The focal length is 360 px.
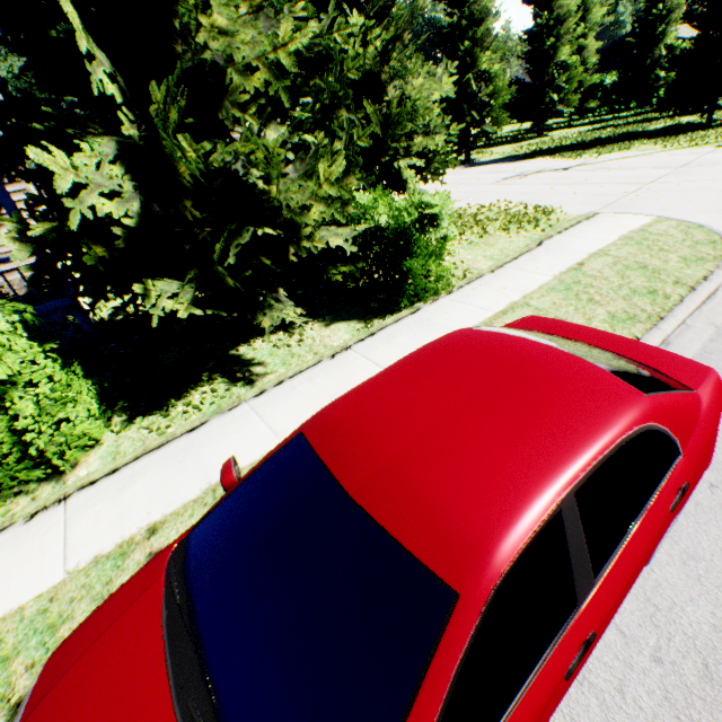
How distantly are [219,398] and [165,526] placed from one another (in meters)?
2.16

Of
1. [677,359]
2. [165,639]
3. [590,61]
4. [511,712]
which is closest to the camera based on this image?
[511,712]

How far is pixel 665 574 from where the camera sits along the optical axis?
8.57 ft

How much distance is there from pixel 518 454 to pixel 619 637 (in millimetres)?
1771

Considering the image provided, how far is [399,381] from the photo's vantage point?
2334 millimetres

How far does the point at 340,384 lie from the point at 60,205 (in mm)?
3565

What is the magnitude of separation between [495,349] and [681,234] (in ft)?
26.1

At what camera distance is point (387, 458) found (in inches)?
72.4

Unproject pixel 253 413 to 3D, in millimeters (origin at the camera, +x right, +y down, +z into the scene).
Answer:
(-1439, 700, 4820)

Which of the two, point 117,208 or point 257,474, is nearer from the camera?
point 257,474

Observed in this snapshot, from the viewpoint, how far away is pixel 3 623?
3.01 metres

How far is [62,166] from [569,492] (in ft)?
15.4

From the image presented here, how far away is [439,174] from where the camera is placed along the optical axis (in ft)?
33.8

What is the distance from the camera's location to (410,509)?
5.31 feet

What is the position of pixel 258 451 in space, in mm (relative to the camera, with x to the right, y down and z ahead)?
(-1188, 1056, 4199)

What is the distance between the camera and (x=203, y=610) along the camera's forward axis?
71.7 inches

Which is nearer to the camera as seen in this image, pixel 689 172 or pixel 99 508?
pixel 99 508

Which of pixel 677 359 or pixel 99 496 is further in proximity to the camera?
pixel 99 496

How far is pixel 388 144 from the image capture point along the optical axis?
9.48 meters

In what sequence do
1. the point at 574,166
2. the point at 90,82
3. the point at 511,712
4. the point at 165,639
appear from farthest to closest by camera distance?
the point at 574,166, the point at 90,82, the point at 165,639, the point at 511,712

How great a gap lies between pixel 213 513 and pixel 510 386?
6.37ft

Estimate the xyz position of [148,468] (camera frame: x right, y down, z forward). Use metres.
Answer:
(-2.52, 1.27, 4.27)

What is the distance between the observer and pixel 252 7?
4.31m
